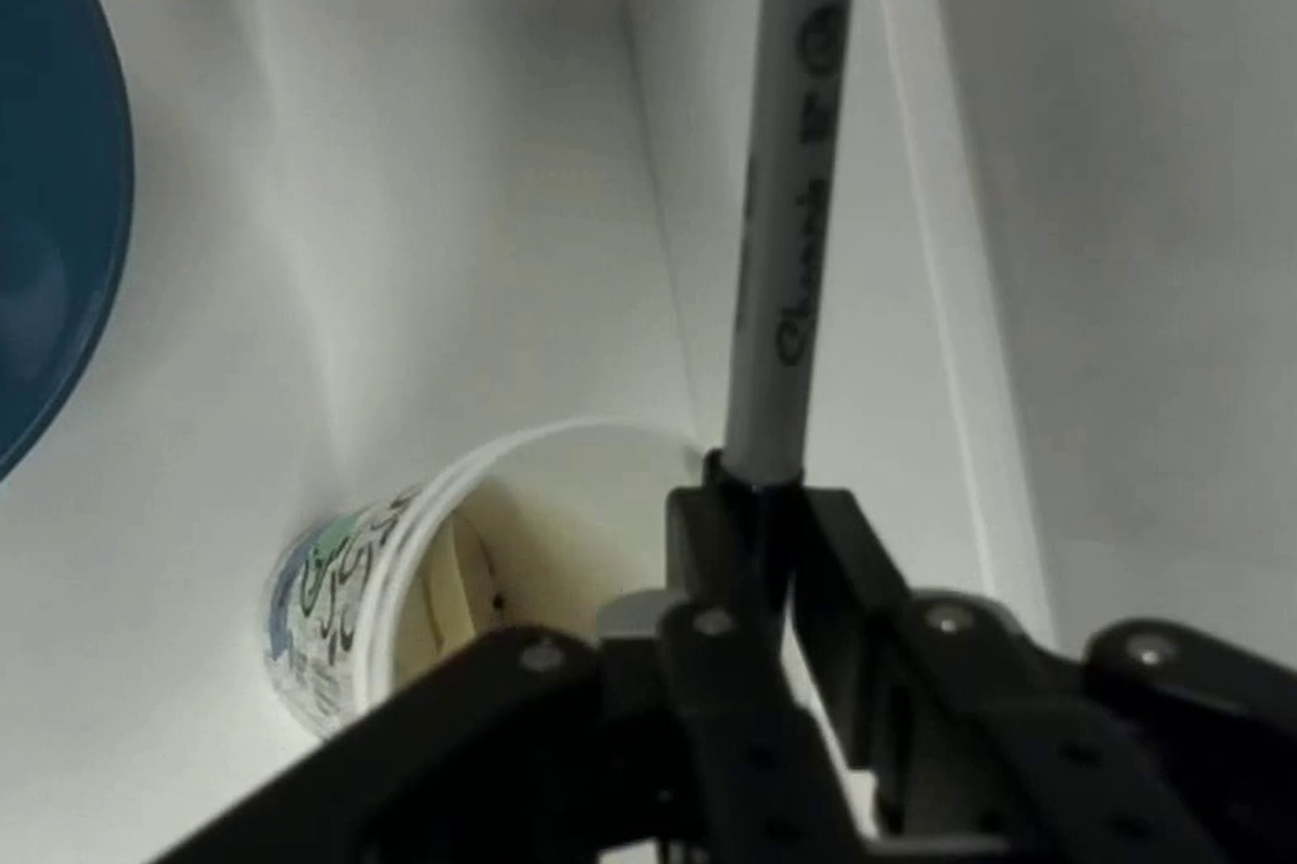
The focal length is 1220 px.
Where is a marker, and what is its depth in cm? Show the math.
Location: (792, 175)
Edges: (749, 142), (836, 149)
Span in pixels = √((836 − 749)² + (149 − 142)²) = 87 px
Real span ≈ 1.1 cm
Distance from the camera = focal length × real span ÷ span in pixels = 1220 × 1.1 ÷ 87 = 15.4 cm
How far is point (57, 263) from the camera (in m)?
0.237
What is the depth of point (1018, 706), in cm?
10.5
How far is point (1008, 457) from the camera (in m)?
0.294
